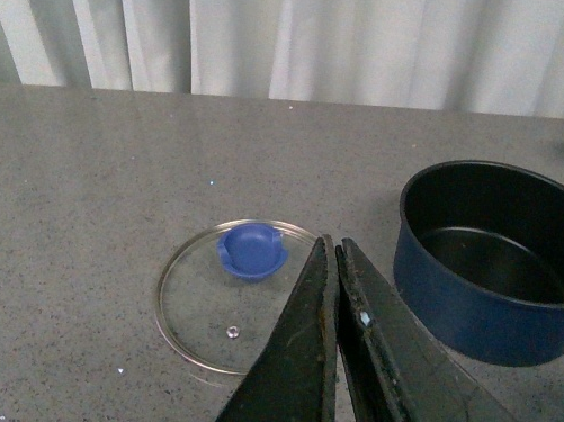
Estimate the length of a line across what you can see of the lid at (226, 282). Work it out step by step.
Actual size ≈ 11.9 cm
Opposite edges: (189, 359), (256, 220)
Size in the image = √((256 - 189)² + (359 - 220)²) = 154 px
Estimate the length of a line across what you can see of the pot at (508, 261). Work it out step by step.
Actual size ≈ 16.9 cm
Opposite edges: (522, 169), (522, 365)
Size in the image = 365 - 169 = 196 px
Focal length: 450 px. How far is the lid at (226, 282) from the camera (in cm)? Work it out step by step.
Depth = focal length · actual size / size in the image = 450 · 11.9 / 154 = 34.8 cm
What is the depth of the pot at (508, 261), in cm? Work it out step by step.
Depth = focal length · actual size / size in the image = 450 · 16.9 / 196 = 38.8 cm
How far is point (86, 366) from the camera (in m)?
0.332
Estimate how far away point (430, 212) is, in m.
0.443
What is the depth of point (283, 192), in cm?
52.0
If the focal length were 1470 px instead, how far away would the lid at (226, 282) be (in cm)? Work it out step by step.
Depth = focal length · actual size / size in the image = 1470 · 11.9 / 154 = 113.6 cm
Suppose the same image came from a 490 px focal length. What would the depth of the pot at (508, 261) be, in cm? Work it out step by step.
Depth = focal length · actual size / size in the image = 490 · 16.9 / 196 = 42.2 cm
